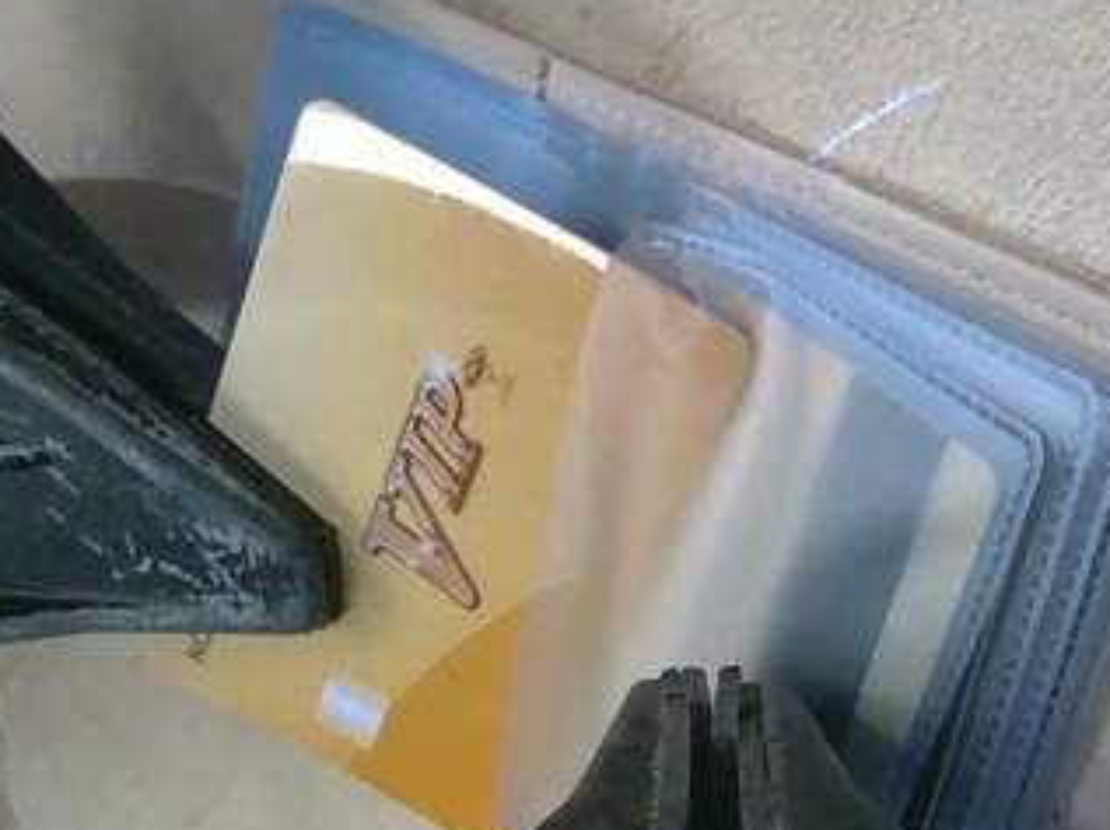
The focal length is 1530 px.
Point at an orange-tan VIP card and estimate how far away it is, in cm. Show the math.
Pixel: (432, 313)
Edge pixels: (222, 377), (631, 593)
Span in the image = sqrt((631 - 222)**2 + (593 - 377)**2) = 463 px
True span ~ 5.4 cm
Depth = focal length * true span / span in the image = 1530 * 5.4 / 463 = 17.8 cm
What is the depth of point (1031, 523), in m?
0.141
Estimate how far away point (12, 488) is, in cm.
17.5
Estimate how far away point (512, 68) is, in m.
0.189
